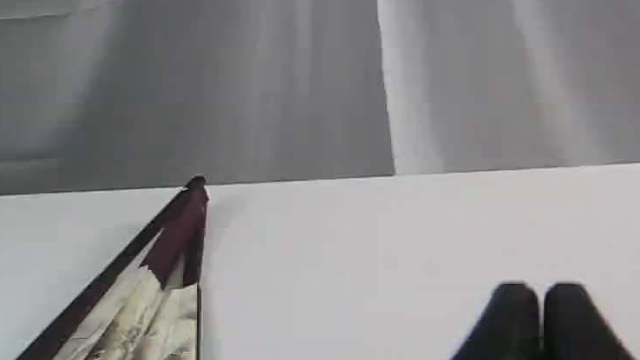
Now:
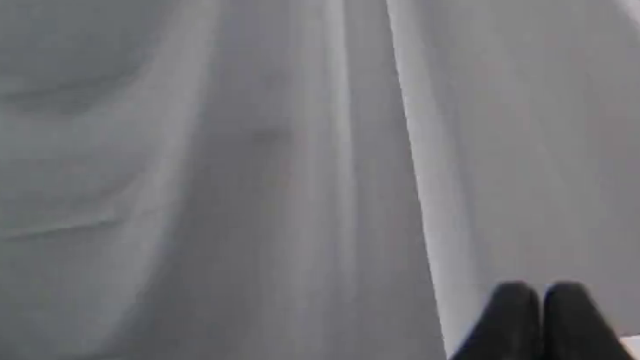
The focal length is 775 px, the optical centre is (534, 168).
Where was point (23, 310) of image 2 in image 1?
out of view
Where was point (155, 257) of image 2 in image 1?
[99, 55]
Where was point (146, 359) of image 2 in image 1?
[90, 160]
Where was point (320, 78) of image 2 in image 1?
out of view
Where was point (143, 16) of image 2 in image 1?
out of view
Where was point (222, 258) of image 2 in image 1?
[170, 64]
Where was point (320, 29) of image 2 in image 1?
out of view
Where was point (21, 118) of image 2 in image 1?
out of view
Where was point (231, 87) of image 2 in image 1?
out of view
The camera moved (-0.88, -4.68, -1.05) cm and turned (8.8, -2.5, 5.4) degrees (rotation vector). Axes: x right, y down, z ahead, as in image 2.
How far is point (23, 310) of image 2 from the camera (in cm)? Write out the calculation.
Same point in image 1: out of view, so can't triangulate
Depth by eye ≈ 87.0 cm
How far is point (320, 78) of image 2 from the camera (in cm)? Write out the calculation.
Same point in image 1: out of view, so can't triangulate
Depth by eye ≈ 85.6 cm
